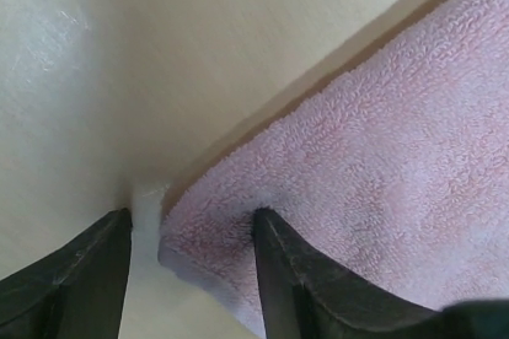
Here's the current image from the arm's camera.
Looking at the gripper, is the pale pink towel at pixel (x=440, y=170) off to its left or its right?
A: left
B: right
B
